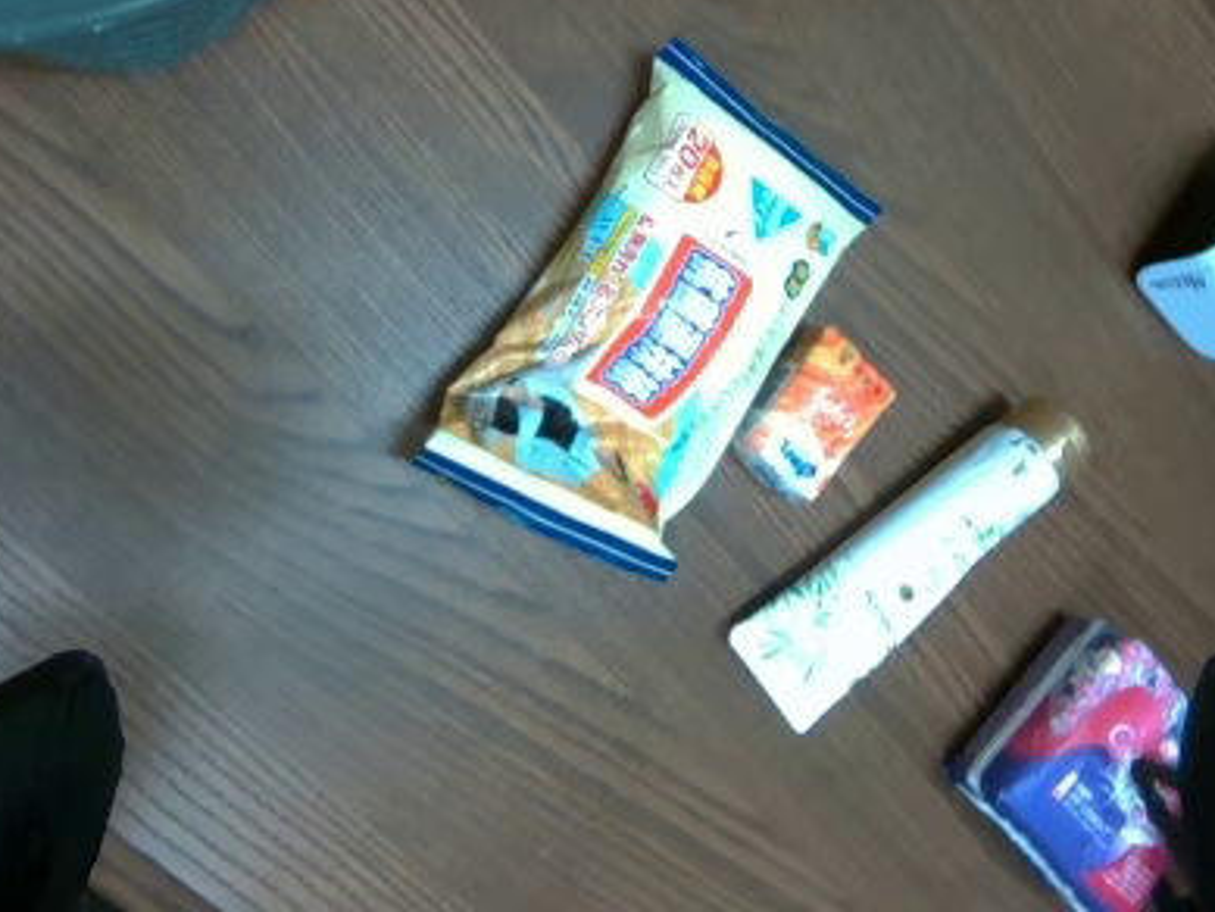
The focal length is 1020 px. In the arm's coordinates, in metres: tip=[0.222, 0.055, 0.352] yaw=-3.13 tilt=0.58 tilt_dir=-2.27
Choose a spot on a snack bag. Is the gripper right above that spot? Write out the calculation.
Snack bag: at (598, 407)
Where the gripper would land: (288, 408)
Error right in the image: about 0.132 m
Error up in the image: about -0.002 m
Image right, in the arm's axes = (cos(yaw), sin(yaw)) = (cos(-3.13), sin(-3.13)) = (-1.000, -0.012)
Image up, in the arm's axes = (-sin(yaw), cos(yaw)) = (0.012, -1.000)
Move = error right * image right + error up * image up = 0.132 * (-1.000, -0.012) + (-0.002) * (0.012, -1.000) = (-0.132, 0.000) m
Goal = tip + move = (0.222, 0.055) + (-0.132, 0.000) = (0.090, 0.055) m
Distance to move = sqrt((-0.132)^2 + 0.000^2) = 0.132 m
Lined up (within 0.02 m)? 0.132 >= 0.02, so no
